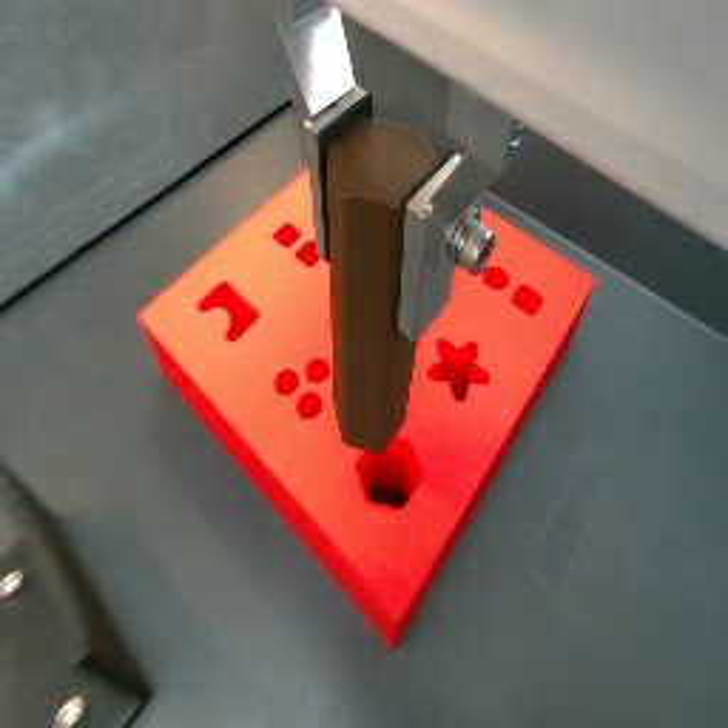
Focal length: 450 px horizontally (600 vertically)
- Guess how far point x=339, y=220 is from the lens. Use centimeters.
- Roughly 12.4 cm.
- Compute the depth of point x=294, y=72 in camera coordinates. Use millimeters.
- Its depth is about 124 mm.
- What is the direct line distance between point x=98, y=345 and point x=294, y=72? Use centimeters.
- Around 30.7 cm.
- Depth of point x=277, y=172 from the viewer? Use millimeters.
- Close to 463 mm.
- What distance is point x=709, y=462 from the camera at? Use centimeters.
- Point x=709, y=462 sits about 30.1 cm away.
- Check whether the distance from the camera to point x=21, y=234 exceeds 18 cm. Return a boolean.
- true
